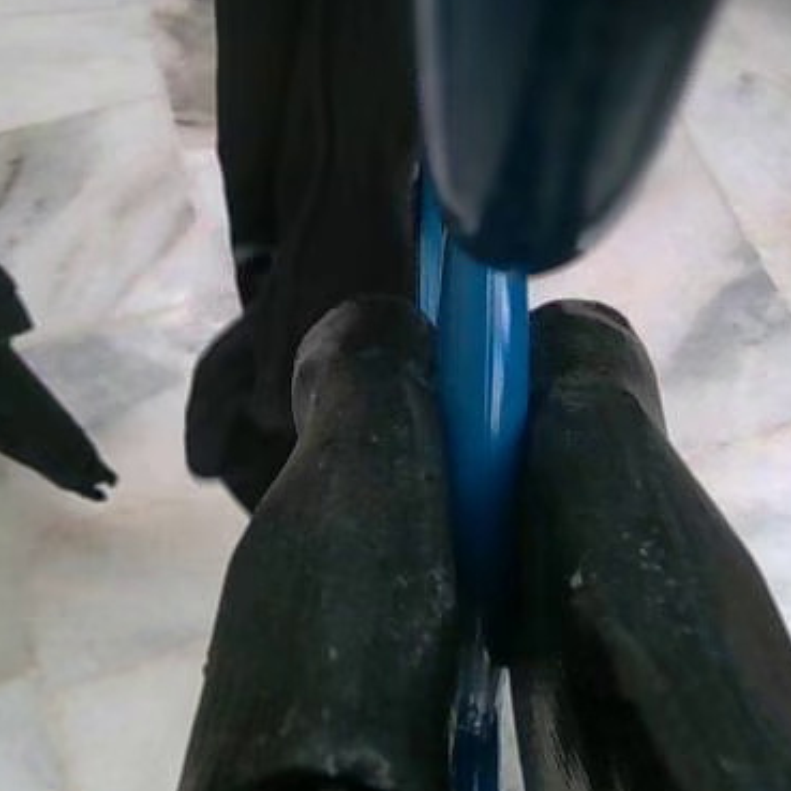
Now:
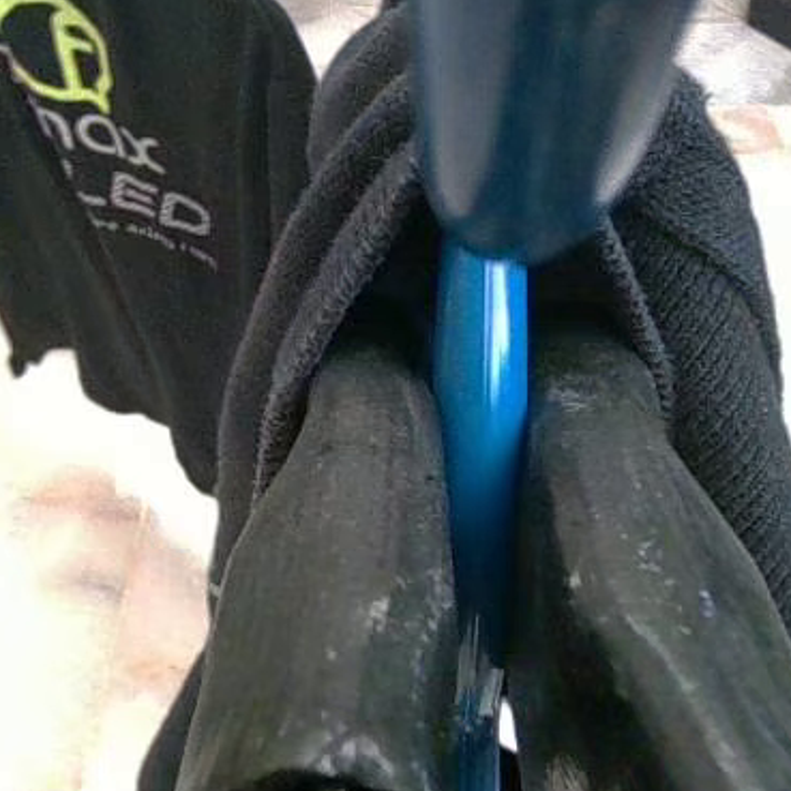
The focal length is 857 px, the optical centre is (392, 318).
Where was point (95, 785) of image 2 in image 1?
[46, 644]
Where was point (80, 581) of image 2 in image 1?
out of view
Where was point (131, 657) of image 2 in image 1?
[38, 525]
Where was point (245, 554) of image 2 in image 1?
on the gripper
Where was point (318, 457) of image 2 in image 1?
on the gripper
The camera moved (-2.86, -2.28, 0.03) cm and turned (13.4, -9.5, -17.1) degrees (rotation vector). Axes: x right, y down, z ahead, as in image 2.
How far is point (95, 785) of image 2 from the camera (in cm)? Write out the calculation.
In image 1: (46, 644)
Lens distortion: small
With the camera's turn undone = (46, 644) rotated by (-13.4, 9.5, 17.1) degrees = (61, 760)
Parallax in x = 61 − 95 = -34 px
Pixels from centre = 61 − 392 = -331 px
Depth = (focal length × move right − pixels from centre × move ahead) / parallax = (857 × (-2.86) − (-331) × 0.03) / (-34) = (-2451.02 − (-9.93)) / (-34) = -2441.09 / (-34) = 71.8 cm
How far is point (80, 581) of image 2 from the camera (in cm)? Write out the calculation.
In image 1: out of view, so can't triangulate
Depth ≈ 82.4 cm
